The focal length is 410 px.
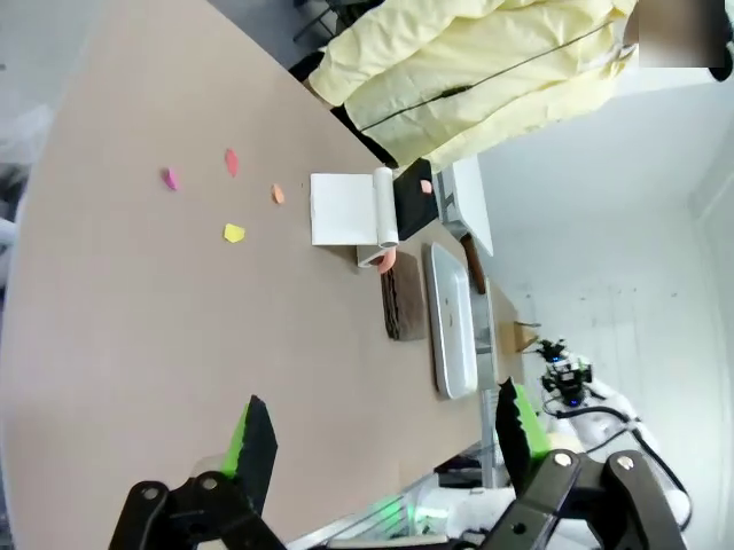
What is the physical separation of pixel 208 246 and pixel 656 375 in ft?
13.83

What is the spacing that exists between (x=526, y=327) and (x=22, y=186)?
248.3cm

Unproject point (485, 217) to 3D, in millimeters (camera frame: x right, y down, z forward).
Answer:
(535, -382, 1921)

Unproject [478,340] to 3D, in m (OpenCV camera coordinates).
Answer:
(0.613, 0.262, 2.372)

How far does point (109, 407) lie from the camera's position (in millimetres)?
245

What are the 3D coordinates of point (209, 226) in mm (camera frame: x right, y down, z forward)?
(-155, -66, 363)

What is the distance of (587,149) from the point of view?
295.2 cm

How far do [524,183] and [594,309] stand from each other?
1.46 m

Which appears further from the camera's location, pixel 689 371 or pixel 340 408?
pixel 689 371

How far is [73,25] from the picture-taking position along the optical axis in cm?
22.3

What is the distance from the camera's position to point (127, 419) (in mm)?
257

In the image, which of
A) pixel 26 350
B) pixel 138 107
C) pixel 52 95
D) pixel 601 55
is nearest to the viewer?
pixel 26 350

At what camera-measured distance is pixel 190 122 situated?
0.35 m

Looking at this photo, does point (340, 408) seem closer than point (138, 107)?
No

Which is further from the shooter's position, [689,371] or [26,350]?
[689,371]

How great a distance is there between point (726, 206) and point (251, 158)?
3.84 m

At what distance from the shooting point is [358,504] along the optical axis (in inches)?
20.37

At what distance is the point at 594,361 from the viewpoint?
3.69 metres

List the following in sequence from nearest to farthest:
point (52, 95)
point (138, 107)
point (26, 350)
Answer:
point (26, 350) < point (52, 95) < point (138, 107)

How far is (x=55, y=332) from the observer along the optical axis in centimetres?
21.6

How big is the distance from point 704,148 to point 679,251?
1230 millimetres

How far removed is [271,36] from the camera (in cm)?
205.0

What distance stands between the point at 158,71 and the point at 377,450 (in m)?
0.56
